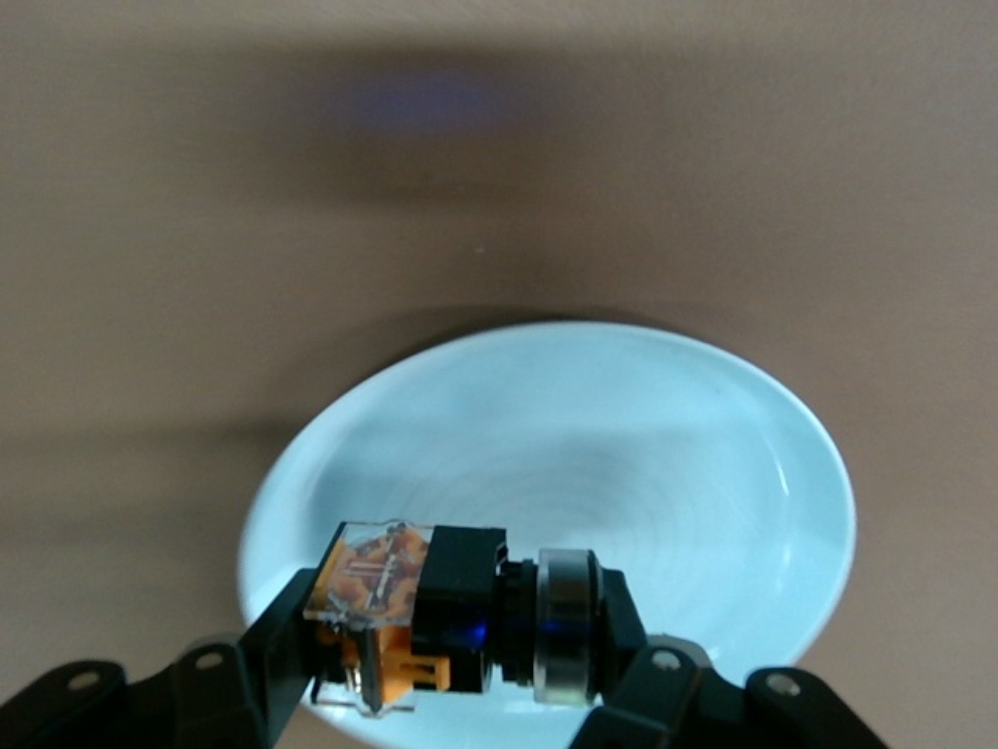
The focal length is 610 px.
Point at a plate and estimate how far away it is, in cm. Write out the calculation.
Position in the image: (640, 445)
Edge pixels: (284, 453), (853, 525)
Apparent size = sqrt((853 - 284)^2 + (525 - 453)^2) = 574 px
Actual size ≈ 16.8 cm
Distance = focal length * actual size / apparent size = 610 * 16.8 / 574 = 17.9 cm
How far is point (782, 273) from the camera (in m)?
0.16
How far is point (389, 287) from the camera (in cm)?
15.8
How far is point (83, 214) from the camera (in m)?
0.14
